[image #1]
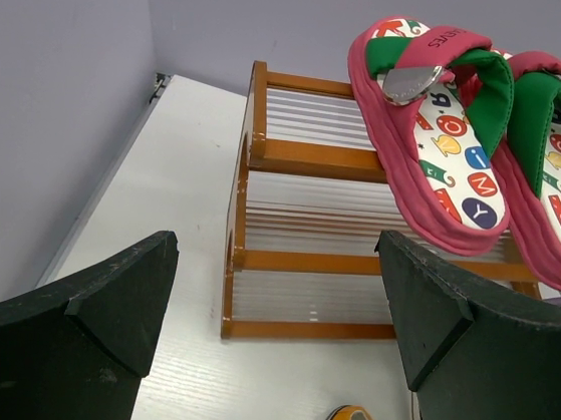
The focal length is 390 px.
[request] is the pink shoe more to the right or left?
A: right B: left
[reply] A
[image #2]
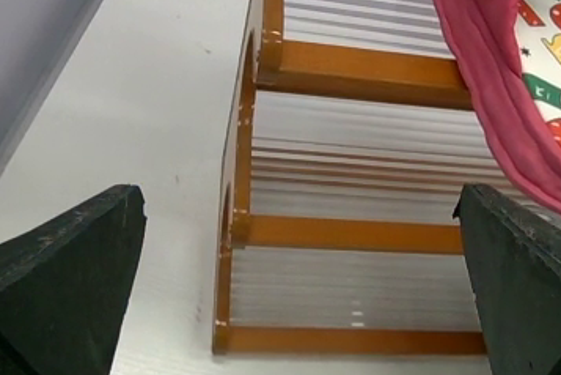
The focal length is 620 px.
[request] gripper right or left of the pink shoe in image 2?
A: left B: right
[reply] A
